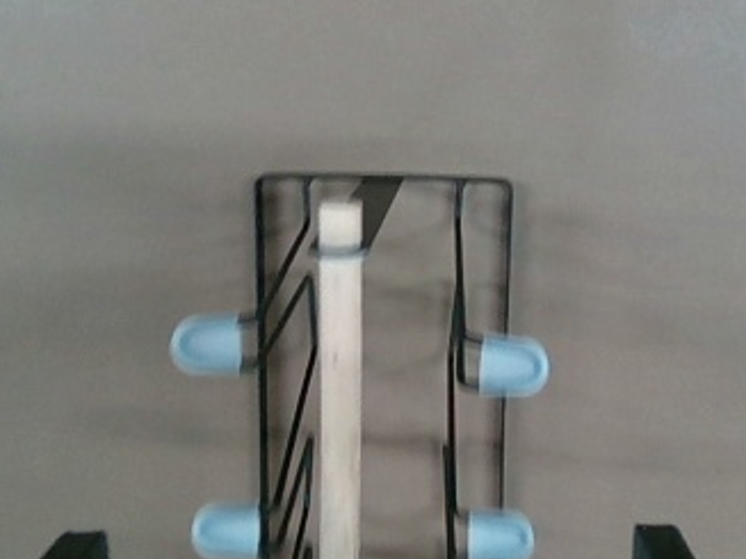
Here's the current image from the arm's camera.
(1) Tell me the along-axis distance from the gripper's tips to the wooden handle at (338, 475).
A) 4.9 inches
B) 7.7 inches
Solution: A
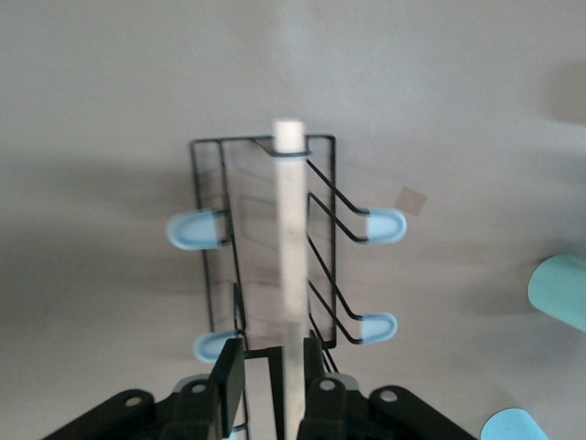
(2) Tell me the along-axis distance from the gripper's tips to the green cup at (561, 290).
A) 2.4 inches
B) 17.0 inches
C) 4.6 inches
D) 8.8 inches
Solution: D
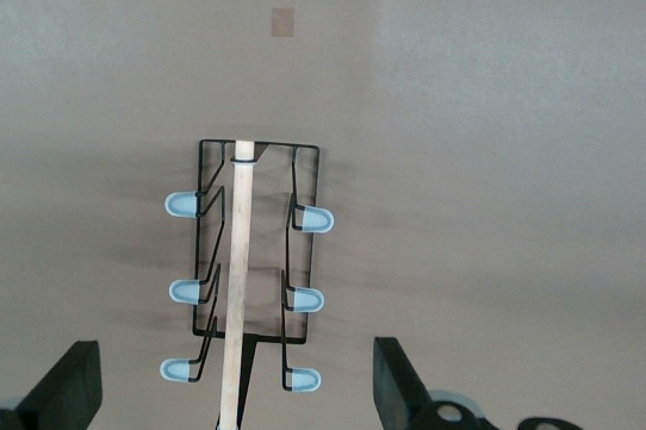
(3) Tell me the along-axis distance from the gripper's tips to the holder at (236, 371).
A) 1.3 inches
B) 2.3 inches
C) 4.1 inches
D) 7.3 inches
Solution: D
